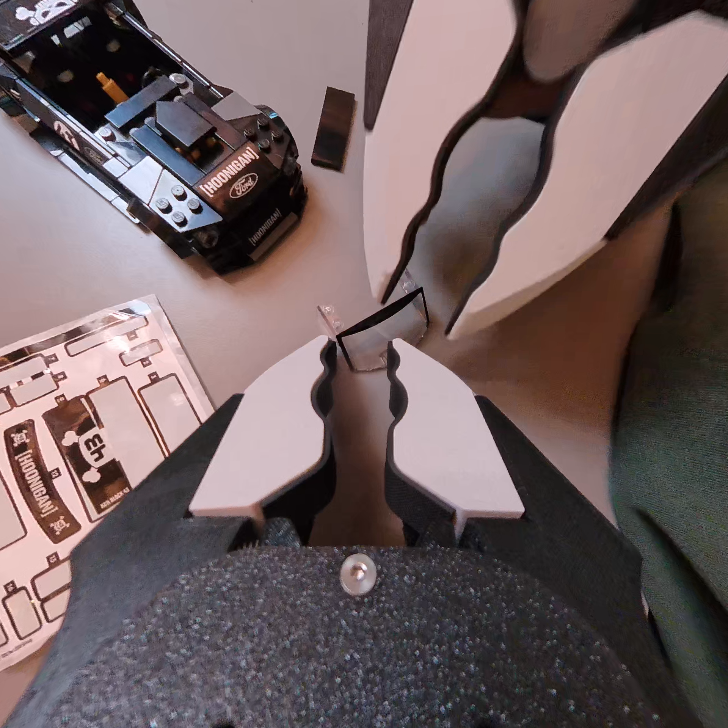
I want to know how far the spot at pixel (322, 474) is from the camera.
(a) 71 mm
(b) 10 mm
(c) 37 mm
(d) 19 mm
a
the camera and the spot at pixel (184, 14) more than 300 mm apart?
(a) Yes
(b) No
b
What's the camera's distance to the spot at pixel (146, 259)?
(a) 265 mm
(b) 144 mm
b
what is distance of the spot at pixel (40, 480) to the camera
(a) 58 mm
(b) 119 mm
b
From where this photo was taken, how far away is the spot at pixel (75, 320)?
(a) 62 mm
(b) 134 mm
b
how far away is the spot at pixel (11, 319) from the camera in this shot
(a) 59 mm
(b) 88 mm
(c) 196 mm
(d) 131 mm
d
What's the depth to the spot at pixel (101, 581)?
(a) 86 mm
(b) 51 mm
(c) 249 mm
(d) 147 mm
b
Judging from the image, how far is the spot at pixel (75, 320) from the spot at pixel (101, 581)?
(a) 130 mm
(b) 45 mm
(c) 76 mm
a
